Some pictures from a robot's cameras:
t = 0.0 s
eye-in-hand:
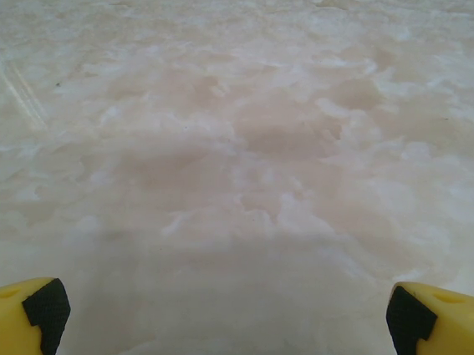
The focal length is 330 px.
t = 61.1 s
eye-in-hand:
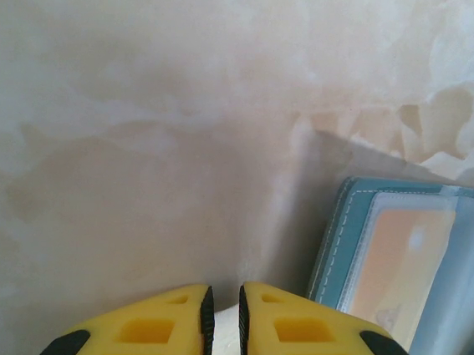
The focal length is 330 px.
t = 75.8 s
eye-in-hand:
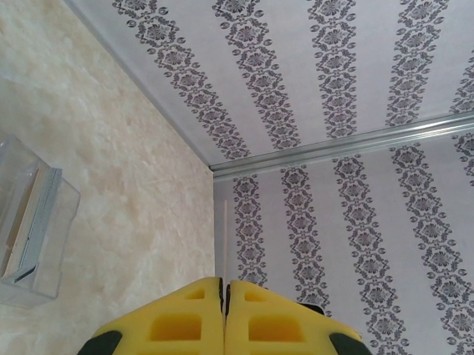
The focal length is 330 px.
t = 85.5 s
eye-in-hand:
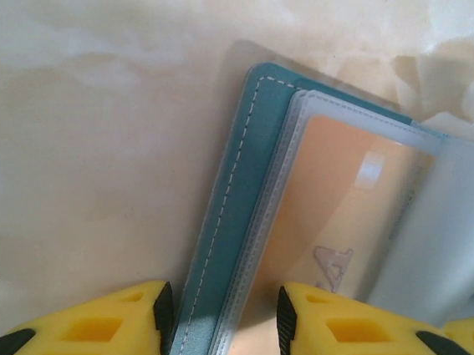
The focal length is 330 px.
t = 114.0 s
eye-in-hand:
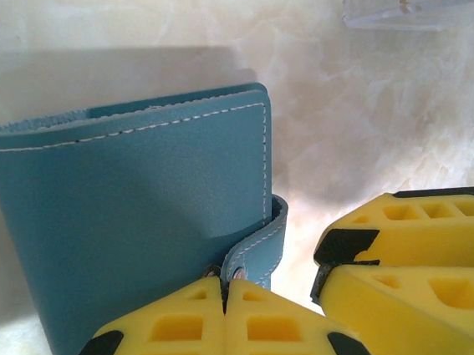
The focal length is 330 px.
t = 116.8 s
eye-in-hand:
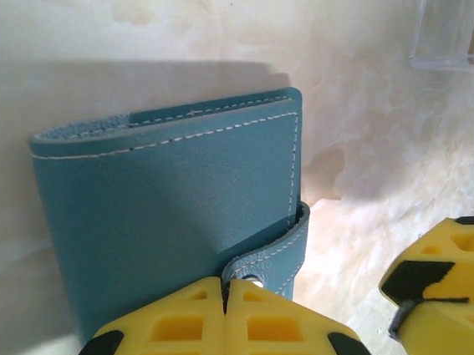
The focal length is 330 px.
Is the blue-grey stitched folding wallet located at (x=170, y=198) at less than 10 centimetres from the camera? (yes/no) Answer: Yes.
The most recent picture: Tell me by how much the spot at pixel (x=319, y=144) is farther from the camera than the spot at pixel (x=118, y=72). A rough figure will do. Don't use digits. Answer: Six centimetres.
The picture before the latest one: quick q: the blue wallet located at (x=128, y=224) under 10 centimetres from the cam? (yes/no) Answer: Yes.
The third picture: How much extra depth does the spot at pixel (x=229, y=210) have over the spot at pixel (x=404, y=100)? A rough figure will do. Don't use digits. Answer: Sixteen centimetres.
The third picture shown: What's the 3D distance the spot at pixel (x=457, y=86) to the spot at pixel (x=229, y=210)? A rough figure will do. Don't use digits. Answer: Fifty-eight centimetres.
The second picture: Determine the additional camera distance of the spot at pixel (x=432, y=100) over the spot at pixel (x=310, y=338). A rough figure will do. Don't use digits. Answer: Four centimetres.
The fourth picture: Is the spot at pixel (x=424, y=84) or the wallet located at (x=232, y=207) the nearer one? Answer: The wallet located at (x=232, y=207).
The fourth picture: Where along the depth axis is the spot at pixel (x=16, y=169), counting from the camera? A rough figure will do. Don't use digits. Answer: Seven centimetres.
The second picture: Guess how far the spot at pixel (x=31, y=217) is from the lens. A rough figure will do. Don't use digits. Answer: Seven centimetres.
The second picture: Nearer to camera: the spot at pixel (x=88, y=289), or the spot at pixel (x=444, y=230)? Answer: The spot at pixel (x=88, y=289).
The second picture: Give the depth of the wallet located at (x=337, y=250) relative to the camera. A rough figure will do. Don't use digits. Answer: Nine centimetres.
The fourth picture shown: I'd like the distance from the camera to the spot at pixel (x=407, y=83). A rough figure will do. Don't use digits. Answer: Ten centimetres.
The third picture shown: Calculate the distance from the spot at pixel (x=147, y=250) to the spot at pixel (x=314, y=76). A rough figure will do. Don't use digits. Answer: Forty-four centimetres.
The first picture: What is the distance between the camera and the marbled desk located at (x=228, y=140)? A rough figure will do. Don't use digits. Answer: Twenty-one centimetres.
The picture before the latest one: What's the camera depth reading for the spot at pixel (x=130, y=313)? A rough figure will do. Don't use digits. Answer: Seven centimetres.
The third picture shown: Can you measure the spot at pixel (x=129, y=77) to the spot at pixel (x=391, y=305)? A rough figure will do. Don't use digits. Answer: Sixty-seven centimetres.
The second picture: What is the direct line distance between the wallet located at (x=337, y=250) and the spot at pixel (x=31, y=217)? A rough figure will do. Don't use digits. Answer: Seven centimetres.
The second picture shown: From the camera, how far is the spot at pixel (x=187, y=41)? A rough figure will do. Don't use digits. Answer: Seven centimetres.
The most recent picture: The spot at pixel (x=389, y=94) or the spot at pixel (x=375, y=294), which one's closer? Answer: The spot at pixel (x=389, y=94).
